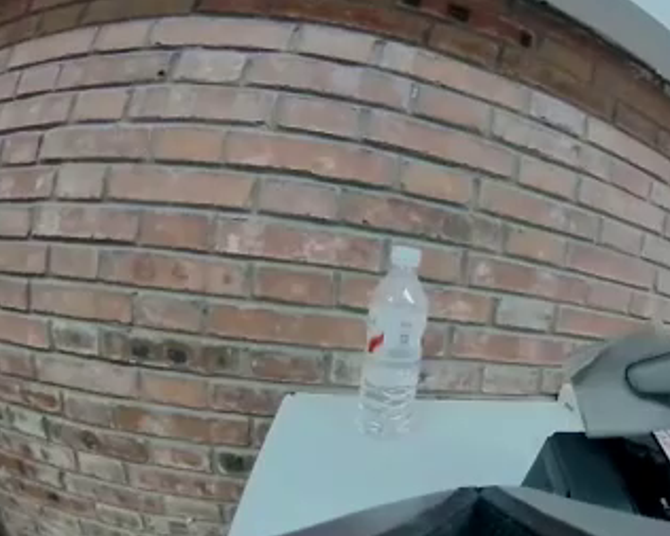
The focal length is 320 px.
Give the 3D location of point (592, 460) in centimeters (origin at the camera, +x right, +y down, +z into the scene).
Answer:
(18.0, 14.2, 15.4)

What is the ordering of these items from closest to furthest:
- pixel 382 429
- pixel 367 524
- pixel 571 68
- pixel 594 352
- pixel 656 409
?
pixel 367 524
pixel 656 409
pixel 594 352
pixel 382 429
pixel 571 68

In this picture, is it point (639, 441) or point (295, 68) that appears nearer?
point (639, 441)

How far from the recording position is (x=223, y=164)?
19.00 inches

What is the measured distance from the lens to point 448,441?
0.346 metres

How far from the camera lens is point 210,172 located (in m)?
0.484

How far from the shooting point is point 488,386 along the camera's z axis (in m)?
0.462

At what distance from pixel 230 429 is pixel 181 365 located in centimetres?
12.2

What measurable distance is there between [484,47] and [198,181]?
1.541 feet

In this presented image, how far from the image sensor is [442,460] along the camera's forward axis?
1.009 feet

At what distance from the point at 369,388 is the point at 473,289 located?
0.757 feet

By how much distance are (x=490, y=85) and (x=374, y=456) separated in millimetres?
555

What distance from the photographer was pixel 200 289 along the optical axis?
49.1cm

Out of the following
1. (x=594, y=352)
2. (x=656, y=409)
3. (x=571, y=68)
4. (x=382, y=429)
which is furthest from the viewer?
(x=571, y=68)

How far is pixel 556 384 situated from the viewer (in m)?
0.451

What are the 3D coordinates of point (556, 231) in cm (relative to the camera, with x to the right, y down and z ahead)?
(35.1, -7.5, 44.4)

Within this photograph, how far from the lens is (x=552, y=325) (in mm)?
450

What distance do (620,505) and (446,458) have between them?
0.212 meters

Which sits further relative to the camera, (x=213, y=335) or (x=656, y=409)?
(x=213, y=335)

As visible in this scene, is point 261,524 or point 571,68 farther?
point 571,68

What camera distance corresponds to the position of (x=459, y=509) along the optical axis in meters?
0.073

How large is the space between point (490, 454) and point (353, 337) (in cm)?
25.6

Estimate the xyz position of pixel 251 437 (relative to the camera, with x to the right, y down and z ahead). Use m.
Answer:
(-0.149, 0.259, 0.495)
